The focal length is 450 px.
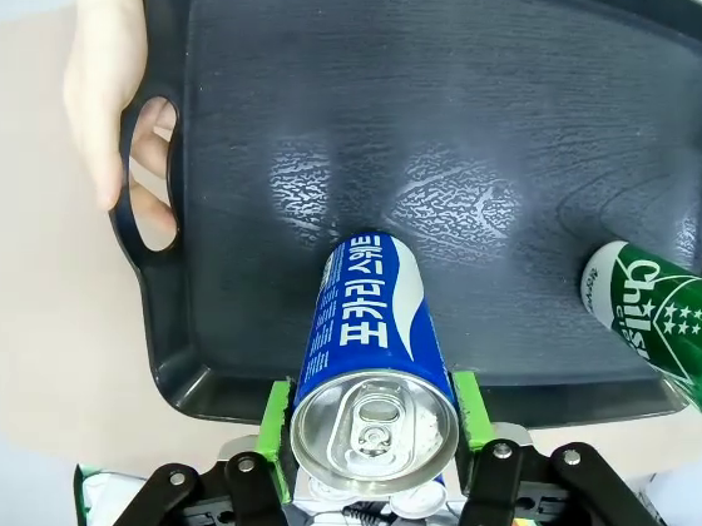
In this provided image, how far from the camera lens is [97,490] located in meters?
0.685

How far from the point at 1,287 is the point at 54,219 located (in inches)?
5.36

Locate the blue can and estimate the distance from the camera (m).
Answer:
(371, 348), 0.130 m

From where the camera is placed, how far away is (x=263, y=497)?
0.296 feet

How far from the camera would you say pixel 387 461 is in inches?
4.87

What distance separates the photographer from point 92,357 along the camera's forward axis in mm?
478

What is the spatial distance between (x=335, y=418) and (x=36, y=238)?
47.8cm

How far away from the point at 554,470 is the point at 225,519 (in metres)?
0.082

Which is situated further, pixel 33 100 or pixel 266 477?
pixel 33 100

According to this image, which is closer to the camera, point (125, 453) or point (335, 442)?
point (335, 442)

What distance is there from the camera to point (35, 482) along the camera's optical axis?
164.1 cm

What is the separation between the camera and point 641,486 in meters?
1.756

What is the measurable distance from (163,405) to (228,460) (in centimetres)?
45.5

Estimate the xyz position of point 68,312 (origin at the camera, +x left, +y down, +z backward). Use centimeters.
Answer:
(33.3, 5.6, -46.1)

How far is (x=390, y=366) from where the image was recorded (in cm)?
12.1

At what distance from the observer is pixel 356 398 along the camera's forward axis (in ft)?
0.403

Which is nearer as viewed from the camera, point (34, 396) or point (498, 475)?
point (498, 475)

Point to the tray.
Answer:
(440, 122)

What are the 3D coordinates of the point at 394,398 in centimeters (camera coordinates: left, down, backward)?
(-1.2, 3.8, -12.3)
